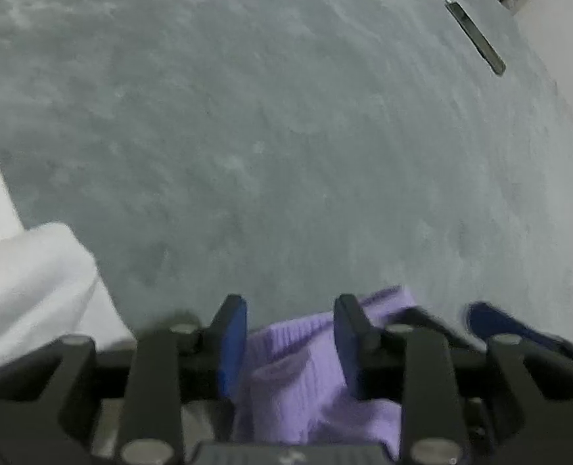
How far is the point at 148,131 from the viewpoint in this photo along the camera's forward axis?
20.3 centimetres

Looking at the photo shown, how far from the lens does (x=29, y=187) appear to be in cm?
15.6

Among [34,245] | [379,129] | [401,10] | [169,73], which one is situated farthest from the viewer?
[401,10]

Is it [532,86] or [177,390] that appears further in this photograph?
[532,86]

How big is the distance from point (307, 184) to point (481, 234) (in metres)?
0.198

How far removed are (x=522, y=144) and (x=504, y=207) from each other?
23.3 cm

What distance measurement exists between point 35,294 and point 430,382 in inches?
3.18

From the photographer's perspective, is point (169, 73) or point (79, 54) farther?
point (169, 73)

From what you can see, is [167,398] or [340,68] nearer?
[167,398]

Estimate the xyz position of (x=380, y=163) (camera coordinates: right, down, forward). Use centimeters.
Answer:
(6.3, -4.5, 32.1)

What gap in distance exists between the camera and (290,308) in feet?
0.694

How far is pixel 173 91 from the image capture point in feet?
0.735

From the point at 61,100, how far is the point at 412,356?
0.543 ft

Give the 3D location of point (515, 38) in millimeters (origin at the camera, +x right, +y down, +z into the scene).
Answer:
(602, -498, 1107)

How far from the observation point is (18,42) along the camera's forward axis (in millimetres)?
175

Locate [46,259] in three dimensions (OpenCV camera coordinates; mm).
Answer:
(-52, 7, 97)

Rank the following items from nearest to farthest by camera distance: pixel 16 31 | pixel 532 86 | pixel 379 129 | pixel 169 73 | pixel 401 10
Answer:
1. pixel 16 31
2. pixel 169 73
3. pixel 379 129
4. pixel 401 10
5. pixel 532 86

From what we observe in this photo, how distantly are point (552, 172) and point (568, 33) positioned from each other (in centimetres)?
178.5

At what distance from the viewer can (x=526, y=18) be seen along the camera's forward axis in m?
1.997

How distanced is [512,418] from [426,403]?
0.015 m

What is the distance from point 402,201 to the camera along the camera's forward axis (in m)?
0.318

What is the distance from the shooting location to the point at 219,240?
202 millimetres

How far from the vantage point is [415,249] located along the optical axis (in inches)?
11.93
